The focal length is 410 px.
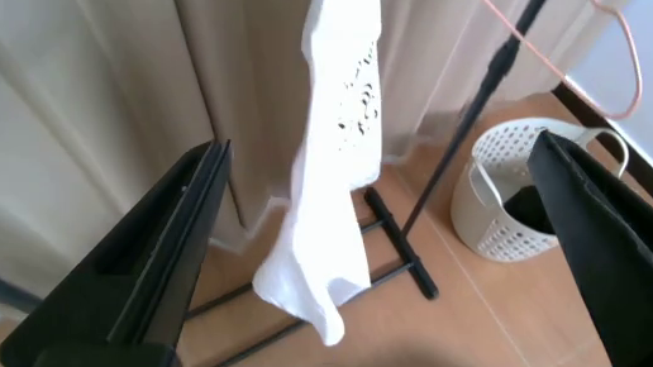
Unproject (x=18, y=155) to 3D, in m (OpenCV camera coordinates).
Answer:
(-0.471, -0.044, 0.656)

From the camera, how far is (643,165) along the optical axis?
1452 mm

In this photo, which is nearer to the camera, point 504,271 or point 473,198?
point 473,198

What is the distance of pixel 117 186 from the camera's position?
78.9 cm

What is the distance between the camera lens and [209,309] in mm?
1195

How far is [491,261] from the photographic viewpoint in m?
1.305

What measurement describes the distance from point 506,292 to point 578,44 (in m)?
0.911

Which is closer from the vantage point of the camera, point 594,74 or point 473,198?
point 473,198

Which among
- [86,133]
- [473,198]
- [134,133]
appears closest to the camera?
[86,133]

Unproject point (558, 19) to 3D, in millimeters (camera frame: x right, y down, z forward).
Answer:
(691, -488, 1170)

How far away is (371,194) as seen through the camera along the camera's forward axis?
1.370 m

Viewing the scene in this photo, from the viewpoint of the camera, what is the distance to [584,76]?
1.536 metres

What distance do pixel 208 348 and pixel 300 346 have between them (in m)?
0.248

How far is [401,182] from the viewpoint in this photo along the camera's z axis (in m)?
1.438

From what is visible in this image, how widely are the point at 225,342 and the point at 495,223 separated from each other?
2.608ft

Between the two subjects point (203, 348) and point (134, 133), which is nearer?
point (134, 133)

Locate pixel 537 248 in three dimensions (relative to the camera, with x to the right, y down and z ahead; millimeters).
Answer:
(578, 179, 1109)

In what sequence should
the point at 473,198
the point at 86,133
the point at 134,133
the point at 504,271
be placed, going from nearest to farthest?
the point at 86,133 → the point at 134,133 → the point at 473,198 → the point at 504,271

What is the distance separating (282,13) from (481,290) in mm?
1005

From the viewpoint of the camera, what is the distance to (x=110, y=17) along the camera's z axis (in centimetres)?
55.7

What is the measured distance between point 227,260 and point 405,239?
0.545 m

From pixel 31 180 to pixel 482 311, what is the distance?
45.50 inches

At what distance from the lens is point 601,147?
155.9 centimetres
